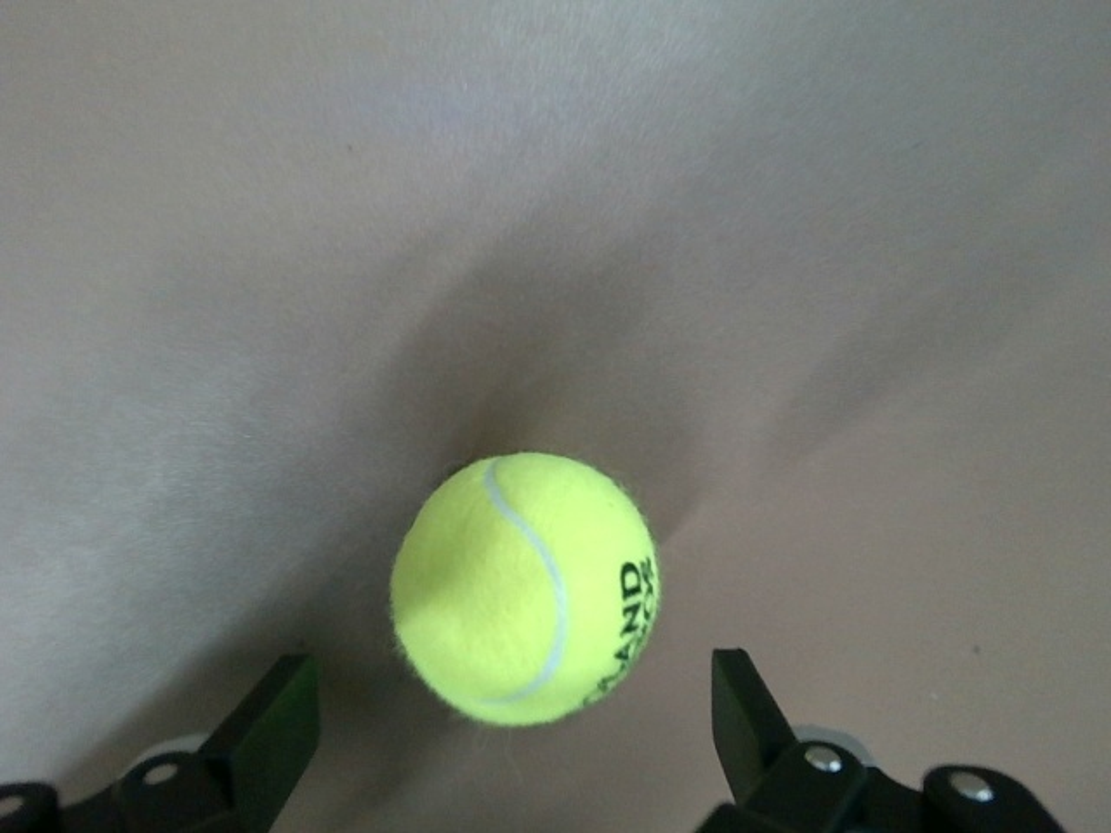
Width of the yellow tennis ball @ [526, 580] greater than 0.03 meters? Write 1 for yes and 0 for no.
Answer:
1
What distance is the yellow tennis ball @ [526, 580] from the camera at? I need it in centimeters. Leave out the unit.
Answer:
14.8
